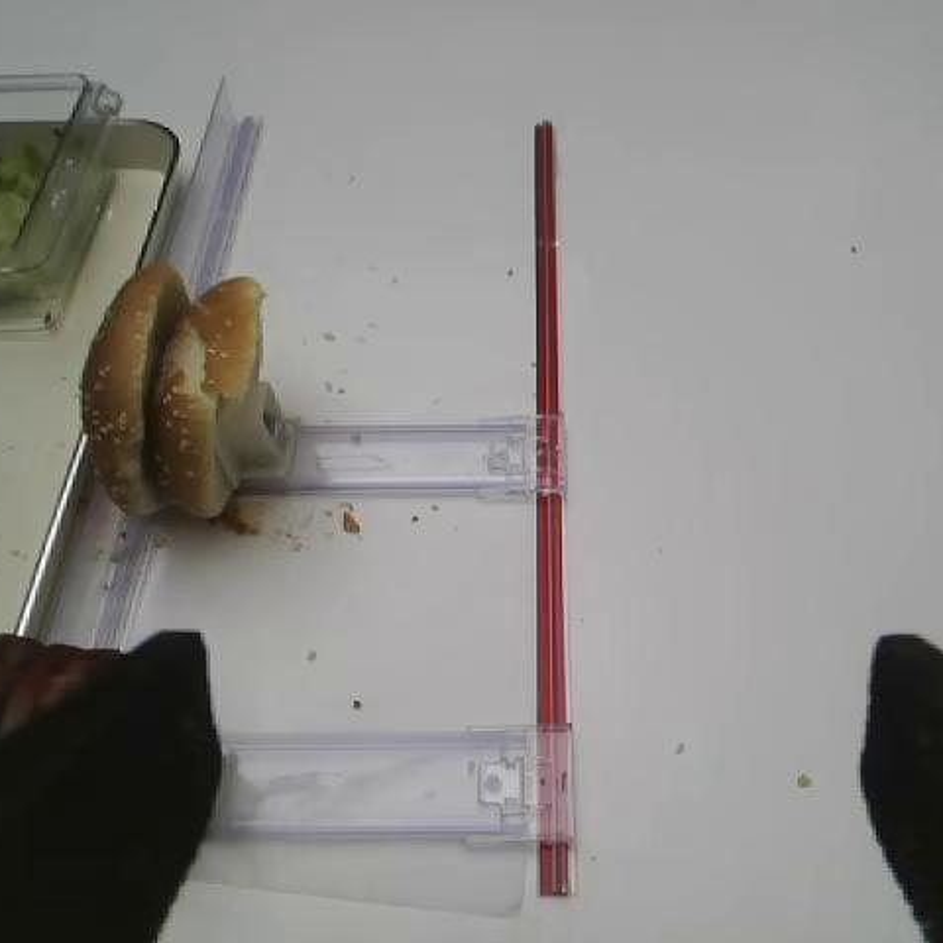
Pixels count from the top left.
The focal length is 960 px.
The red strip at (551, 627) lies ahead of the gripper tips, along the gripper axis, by 8.3 in.
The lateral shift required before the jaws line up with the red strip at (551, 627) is 0.2 in right.
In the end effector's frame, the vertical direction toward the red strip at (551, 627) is down.
